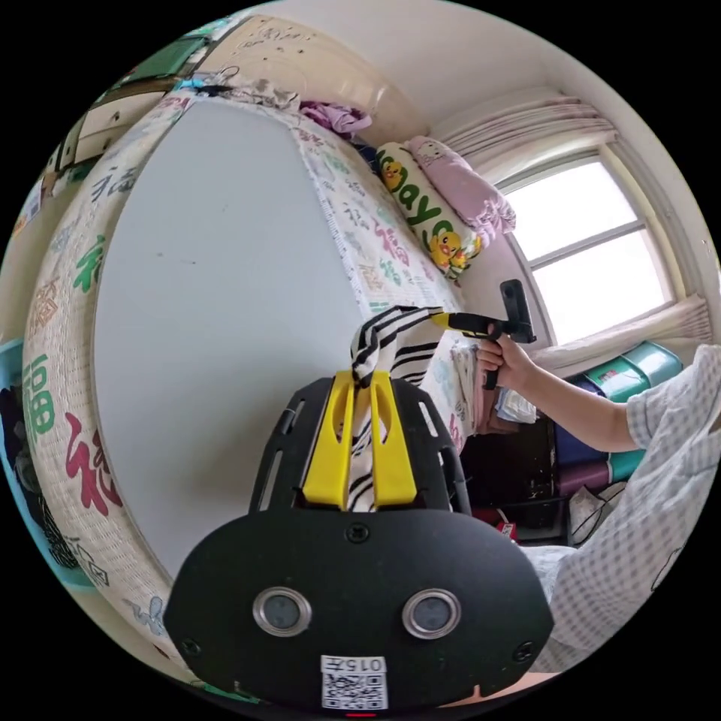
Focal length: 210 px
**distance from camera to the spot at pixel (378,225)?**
I'd say 62.5 centimeters.

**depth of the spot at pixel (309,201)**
Maybe 38.2 centimeters.

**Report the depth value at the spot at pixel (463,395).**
The spot at pixel (463,395) sits about 71.4 centimeters away.

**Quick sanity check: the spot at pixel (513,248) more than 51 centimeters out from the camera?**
Yes

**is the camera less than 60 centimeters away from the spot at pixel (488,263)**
No

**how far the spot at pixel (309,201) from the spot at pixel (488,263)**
That's roughly 133.7 centimeters.

